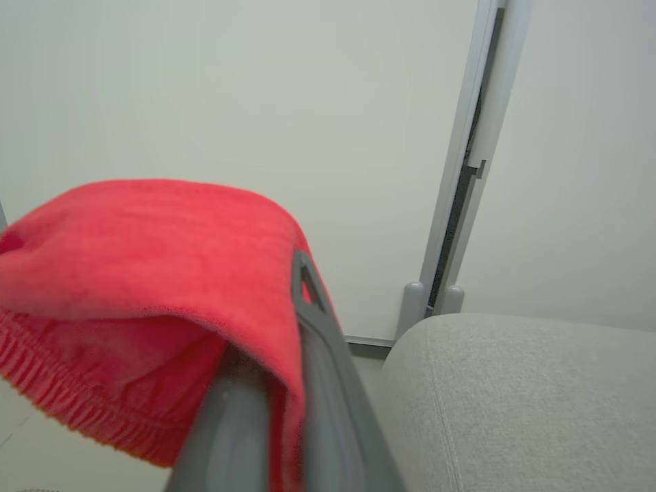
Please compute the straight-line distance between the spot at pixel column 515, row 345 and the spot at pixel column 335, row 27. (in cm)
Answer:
52.5 centimeters
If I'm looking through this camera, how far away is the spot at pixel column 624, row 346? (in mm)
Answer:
410 millimeters
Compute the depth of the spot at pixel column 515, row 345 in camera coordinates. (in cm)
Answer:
40.0 centimeters
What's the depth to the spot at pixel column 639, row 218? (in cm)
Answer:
65.4 centimeters
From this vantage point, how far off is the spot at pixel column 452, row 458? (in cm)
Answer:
28.8 centimeters
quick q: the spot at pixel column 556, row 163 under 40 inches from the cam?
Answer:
Yes
